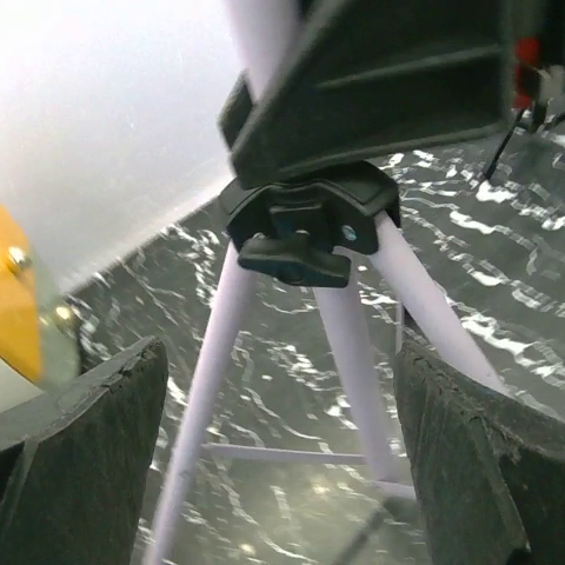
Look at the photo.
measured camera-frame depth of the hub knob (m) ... 0.160
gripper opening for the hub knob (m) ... 0.016
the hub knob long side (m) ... 0.036
